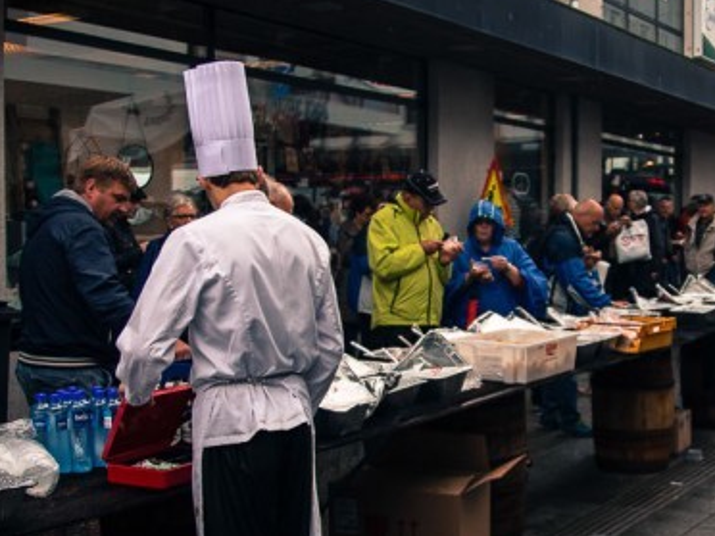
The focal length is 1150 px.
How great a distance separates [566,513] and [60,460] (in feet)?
12.9

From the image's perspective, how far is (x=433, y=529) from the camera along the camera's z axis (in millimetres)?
5771

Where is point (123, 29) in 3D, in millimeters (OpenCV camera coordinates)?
(-1643, -1700, 8596)

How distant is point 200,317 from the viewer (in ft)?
12.3

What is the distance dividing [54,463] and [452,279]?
15.8ft

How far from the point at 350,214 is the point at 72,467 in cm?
688

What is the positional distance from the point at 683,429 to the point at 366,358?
3.86 metres

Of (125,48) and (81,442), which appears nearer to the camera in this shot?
(81,442)

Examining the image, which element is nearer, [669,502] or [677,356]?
[669,502]

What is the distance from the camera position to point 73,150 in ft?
27.1

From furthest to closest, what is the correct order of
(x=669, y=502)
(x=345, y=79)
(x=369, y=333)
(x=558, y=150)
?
1. (x=558, y=150)
2. (x=345, y=79)
3. (x=369, y=333)
4. (x=669, y=502)

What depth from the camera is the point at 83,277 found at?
5.33 m

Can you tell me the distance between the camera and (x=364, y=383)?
5.04 m

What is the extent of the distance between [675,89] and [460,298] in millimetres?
6150

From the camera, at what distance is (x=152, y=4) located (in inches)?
343

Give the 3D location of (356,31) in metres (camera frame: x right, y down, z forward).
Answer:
(0.01, -2.05, 10.13)

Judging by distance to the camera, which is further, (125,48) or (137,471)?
(125,48)

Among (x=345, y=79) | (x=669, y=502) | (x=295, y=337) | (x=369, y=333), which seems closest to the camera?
(x=295, y=337)

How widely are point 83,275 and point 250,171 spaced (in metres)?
1.57

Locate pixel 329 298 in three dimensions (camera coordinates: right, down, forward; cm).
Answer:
(-9, 11, 403)

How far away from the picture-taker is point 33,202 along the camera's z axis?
314 inches

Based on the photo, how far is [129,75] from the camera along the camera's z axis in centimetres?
872

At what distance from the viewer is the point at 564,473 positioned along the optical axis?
8.32m
